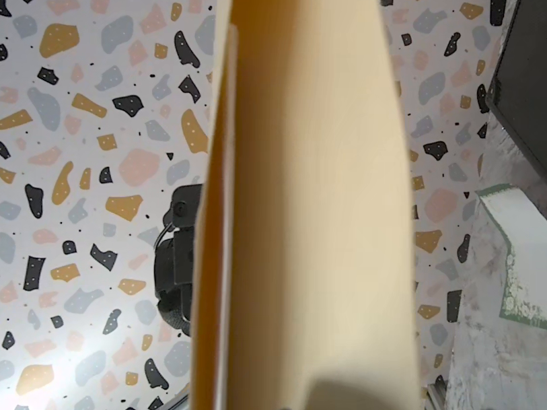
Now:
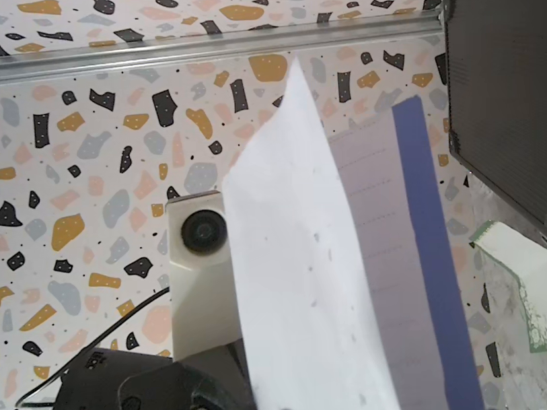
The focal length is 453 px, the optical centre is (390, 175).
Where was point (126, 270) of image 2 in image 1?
[114, 102]
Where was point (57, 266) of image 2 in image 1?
[41, 73]
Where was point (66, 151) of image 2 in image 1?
out of view
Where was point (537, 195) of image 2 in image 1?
out of view
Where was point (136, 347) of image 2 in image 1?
[109, 182]
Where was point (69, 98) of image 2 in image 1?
out of view
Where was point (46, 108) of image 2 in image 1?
out of view
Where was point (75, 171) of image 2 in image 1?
out of view
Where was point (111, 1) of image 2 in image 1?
out of view
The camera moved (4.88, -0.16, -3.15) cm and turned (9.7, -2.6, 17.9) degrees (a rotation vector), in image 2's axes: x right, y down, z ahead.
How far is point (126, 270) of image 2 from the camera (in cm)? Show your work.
In image 1: (114, 102)
Lens distortion: small, but non-square pixels can throw off triangulation
Depth by eye: about 75.4 cm
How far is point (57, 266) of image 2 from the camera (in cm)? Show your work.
In image 1: (41, 73)
Lens distortion: small, but non-square pixels can throw off triangulation
Depth by eye: about 74.0 cm
